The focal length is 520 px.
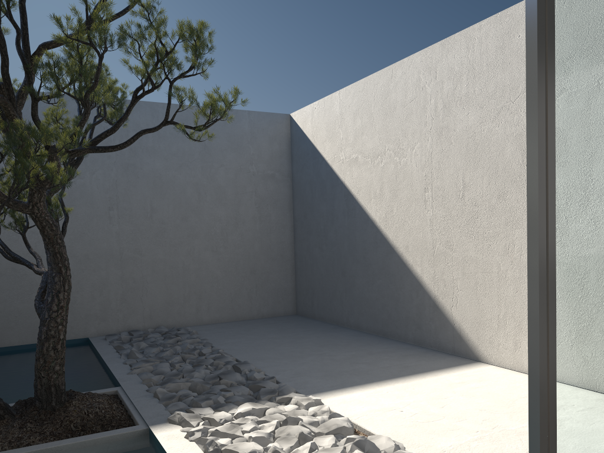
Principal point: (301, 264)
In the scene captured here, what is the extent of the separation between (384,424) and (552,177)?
2397 mm

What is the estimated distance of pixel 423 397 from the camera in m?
3.45

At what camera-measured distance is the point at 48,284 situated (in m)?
3.18

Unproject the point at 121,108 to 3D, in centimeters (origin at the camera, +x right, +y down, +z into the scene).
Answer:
(-138, -120, 401)

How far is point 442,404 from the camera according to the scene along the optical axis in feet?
10.8

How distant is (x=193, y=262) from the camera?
6.56m

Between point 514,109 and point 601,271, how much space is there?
3385mm

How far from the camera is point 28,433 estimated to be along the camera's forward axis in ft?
9.70

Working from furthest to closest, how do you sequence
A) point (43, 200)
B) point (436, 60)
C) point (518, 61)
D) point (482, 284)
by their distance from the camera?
point (436, 60)
point (482, 284)
point (518, 61)
point (43, 200)

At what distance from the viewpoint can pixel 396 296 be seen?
530 cm

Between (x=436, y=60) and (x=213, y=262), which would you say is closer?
(x=436, y=60)

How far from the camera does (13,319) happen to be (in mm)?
5649

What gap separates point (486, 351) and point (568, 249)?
3643 millimetres

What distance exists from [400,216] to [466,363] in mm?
1594

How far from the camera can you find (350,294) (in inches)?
237

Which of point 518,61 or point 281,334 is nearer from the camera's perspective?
point 518,61

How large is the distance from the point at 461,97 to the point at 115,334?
4.37 m

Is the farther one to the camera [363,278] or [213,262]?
[213,262]

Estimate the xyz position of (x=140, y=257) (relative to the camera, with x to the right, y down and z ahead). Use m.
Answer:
(-1.94, -0.08, 6.26)

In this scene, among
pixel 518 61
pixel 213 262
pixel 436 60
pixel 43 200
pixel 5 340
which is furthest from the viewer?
pixel 213 262

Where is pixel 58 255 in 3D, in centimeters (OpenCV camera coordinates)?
(-150, -6, 321)

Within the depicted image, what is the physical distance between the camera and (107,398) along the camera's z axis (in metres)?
3.55

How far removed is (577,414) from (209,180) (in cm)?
609
